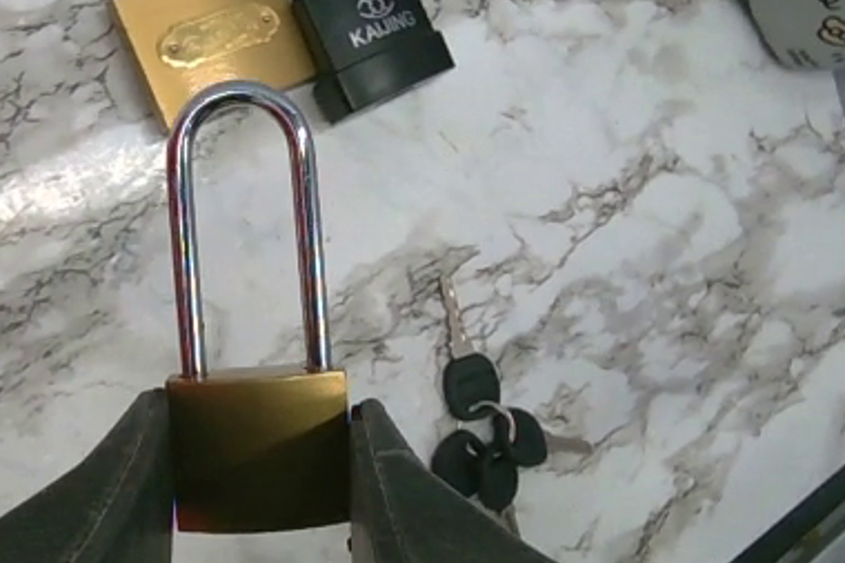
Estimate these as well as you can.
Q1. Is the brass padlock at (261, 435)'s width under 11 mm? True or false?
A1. False.

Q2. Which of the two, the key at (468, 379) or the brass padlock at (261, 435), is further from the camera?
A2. The key.

